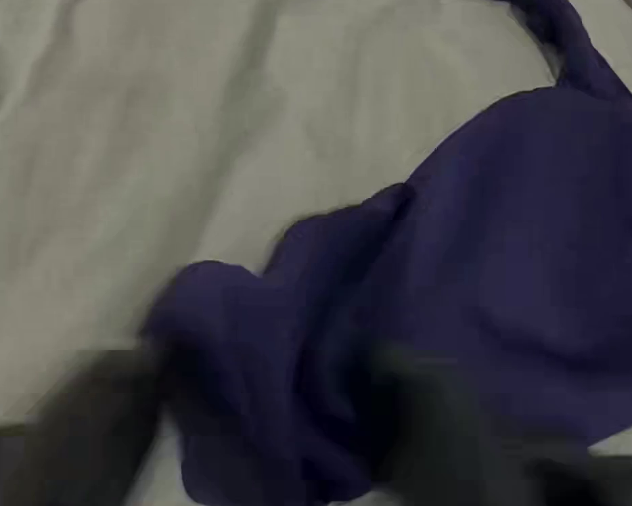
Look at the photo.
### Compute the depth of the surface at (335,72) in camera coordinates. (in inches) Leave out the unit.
8.0

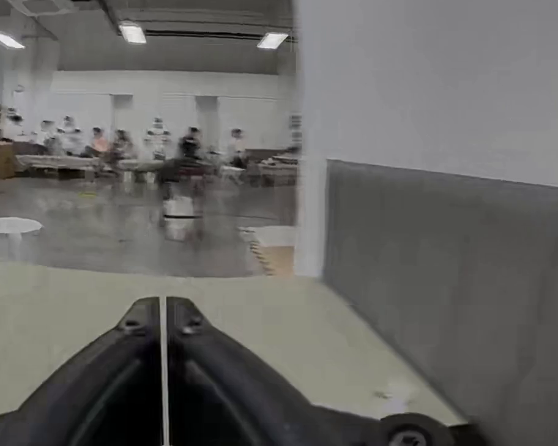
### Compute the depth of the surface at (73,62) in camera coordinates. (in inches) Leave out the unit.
236.8

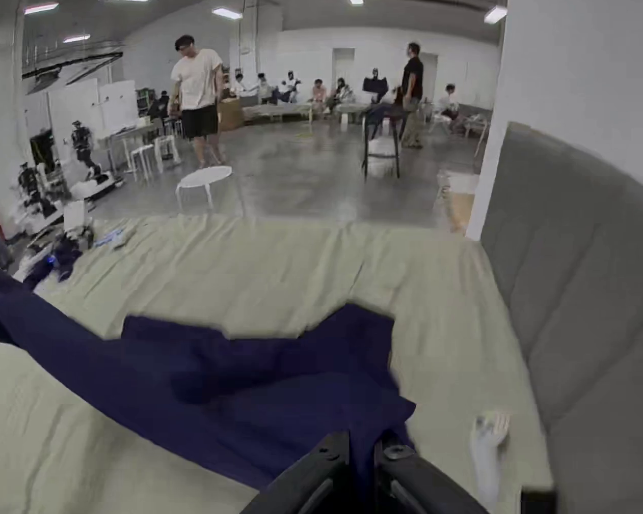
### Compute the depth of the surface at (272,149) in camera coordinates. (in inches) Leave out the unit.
170.8

